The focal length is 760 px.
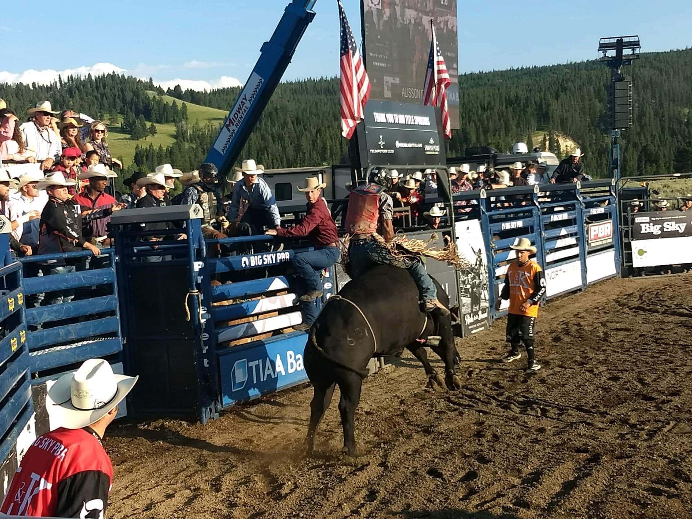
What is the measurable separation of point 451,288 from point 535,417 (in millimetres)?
4385

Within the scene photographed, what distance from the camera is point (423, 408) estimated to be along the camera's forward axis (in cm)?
786

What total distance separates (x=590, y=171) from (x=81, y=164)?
236ft

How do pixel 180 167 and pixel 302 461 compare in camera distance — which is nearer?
pixel 302 461

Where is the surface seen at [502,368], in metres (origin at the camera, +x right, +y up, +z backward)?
(1.98, -1.38, -9.62)

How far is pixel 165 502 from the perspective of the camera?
18.2 feet

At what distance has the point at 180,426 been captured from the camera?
7609mm

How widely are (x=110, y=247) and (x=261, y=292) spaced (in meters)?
1.68

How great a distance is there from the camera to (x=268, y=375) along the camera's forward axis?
852 centimetres

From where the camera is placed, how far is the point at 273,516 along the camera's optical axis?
5.19m

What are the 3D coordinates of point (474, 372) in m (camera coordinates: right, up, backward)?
(1.60, -1.40, -9.45)

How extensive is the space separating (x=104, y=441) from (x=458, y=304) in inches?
242

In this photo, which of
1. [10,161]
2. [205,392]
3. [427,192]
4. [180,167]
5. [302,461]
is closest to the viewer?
[302,461]

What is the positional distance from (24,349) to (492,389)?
4.95 m

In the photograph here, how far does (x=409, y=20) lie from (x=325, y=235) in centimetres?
942

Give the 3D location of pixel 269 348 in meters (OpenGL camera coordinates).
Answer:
(-0.86, -1.00, -8.52)

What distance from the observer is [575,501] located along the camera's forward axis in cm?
507

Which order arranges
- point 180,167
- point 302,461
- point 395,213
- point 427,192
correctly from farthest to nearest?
point 180,167 > point 427,192 > point 395,213 > point 302,461

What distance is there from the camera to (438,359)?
10.6m

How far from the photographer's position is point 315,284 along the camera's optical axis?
29.3 feet

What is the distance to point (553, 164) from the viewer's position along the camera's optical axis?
2511 cm

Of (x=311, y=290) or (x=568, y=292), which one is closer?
(x=311, y=290)

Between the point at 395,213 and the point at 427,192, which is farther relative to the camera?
the point at 427,192
